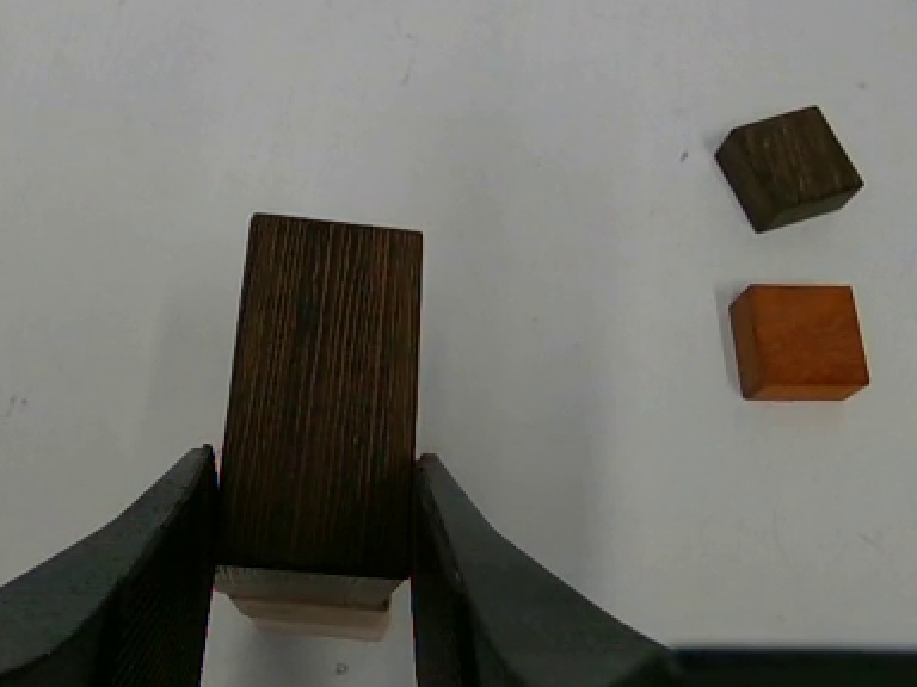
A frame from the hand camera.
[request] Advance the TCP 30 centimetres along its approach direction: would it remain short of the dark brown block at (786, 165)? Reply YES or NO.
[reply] NO
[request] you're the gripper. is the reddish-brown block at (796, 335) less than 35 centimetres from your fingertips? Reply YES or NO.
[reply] YES
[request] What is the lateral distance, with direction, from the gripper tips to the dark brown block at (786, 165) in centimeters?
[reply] Right by 13.2 centimetres
